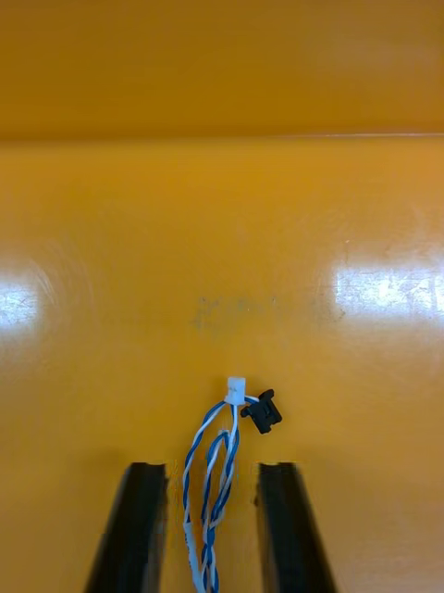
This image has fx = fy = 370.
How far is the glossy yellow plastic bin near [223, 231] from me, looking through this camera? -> 13.4 cm
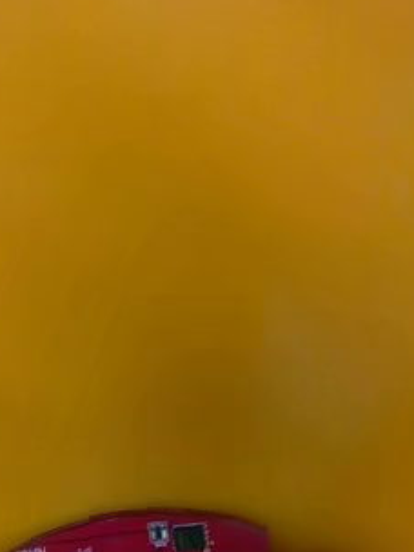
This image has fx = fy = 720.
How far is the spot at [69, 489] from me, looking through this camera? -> 13.0 cm
